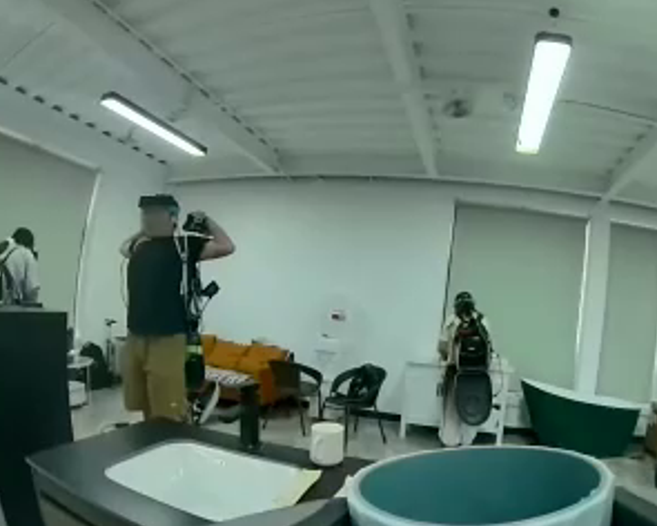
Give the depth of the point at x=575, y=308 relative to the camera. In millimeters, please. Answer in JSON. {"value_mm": 2909}
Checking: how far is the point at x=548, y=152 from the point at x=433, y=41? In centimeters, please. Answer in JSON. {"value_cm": 166.7}
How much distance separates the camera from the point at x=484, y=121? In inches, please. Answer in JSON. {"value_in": 106.1}
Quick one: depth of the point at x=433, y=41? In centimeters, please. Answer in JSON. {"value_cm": 200.5}
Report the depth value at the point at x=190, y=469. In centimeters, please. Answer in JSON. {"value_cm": 80.9}
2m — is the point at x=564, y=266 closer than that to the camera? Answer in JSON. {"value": false}
